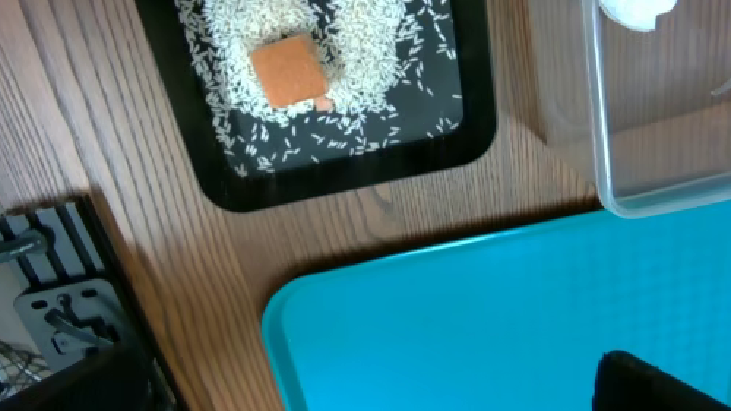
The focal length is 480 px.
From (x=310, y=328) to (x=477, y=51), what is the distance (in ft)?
0.787

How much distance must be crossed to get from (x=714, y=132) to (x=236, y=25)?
0.349 metres

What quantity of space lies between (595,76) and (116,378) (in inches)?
8.87

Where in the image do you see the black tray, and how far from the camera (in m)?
(231, 186), 0.324 m

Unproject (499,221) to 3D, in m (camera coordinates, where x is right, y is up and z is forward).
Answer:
(0.102, -0.012, 0.360)

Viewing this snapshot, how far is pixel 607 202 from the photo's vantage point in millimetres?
251

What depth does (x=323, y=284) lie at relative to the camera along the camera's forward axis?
365 millimetres

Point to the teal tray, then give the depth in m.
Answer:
(516, 331), 0.397 m

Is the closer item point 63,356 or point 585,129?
point 585,129

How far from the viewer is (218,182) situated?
0.319 m

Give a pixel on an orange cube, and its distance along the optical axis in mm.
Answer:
(288, 73), 281 mm

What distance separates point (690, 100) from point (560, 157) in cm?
10.1

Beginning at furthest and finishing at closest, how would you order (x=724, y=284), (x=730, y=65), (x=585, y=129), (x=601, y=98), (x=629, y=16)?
(x=724, y=284), (x=730, y=65), (x=629, y=16), (x=585, y=129), (x=601, y=98)

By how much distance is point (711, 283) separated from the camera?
396 mm

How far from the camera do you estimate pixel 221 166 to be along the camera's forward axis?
0.322m

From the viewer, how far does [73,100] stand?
0.303 metres

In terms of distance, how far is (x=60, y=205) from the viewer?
1.022 ft

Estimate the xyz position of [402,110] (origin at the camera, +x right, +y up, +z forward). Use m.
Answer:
(0.025, 0.064, 0.319)

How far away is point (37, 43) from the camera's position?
0.290 meters

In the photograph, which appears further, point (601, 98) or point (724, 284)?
point (724, 284)
